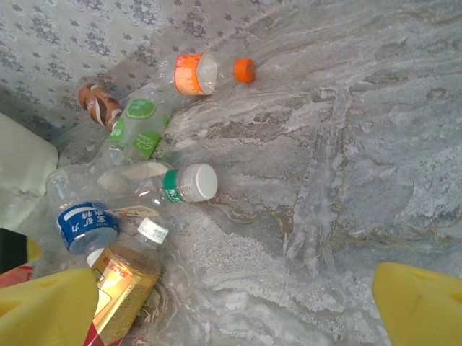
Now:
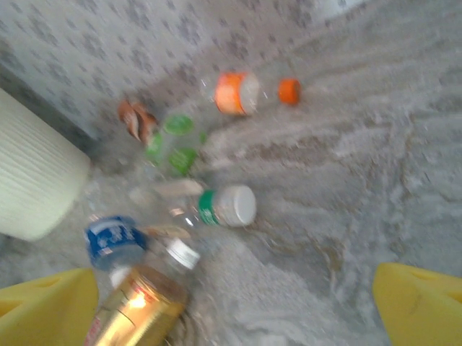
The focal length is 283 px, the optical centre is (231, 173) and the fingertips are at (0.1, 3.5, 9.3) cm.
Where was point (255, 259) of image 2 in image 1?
[219, 229]
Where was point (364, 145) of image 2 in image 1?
[311, 118]
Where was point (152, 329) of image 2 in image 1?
[128, 299]
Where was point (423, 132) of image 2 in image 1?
[360, 105]
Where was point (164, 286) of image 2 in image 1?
[137, 261]
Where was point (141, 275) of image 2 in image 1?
[114, 254]
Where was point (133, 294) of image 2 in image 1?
[109, 271]
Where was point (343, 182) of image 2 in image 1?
[293, 153]
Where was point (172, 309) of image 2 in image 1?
[146, 280]
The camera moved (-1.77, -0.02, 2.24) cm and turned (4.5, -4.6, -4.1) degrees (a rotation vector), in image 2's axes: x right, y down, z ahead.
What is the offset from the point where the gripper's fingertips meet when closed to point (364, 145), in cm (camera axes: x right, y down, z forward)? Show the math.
Same point in image 1: (311, 118)
Lens distortion: small
With the camera's turn undone = (311, 118) rotated by (-4.5, 4.6, 4.1) degrees = (338, 146)
Parallax in x = 338 - 364 = -26 px
Pixels from centre = 338 - 231 = 107 px
Depth = (focal length * move right - pixels from centre * move ahead) / parallax = (283 * (-1.77) - 107 * 2.24) / (-26) = (-500.91 - 239.68) / (-26) = -740.59 / (-26) = 28.5 cm
Right of the camera = (x - centre x) * depth / focal length = (364 - 231) * 28.5 / 283 = 13.4 cm
Down from the camera = (y - centre y) * depth / focal length = (145 - 173) * 28.5 / 283 = -2.8 cm
From the fingertips = (right, down, depth) - fingertips = (13.4, -2.8, 28.5) - (0.1, 3.5, 9.3) = (13.3, -6.3, 19.2) cm
If I closed now, would that point be between the fingertips? no
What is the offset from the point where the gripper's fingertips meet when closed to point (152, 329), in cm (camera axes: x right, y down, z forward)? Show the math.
Same point in image 1: (128, 299)
Lens distortion: small
With the camera's turn undone = (128, 299) rotated by (-4.5, 4.6, 4.1) degrees = (140, 316)
Parallax in y = 316 - 329 = -13 px
Pixels from centre = 316 - 173 = 143 px
Depth = (focal length * move down - pixels from centre * move ahead) / parallax = (283 * (-0.02) - 143 * 2.24) / (-13) = (-5.66 - 320.32) / (-13) = -325.98 / (-13) = 25.1 cm
Right of the camera: about -7.1 cm
Down from the camera: about 14.1 cm
From the fingertips = (right, down, depth) - fingertips = (-7.1, 14.1, 25.1) - (0.1, 3.5, 9.3) = (-7.2, 10.6, 15.8) cm
If I closed now, would that point be between the fingertips? no
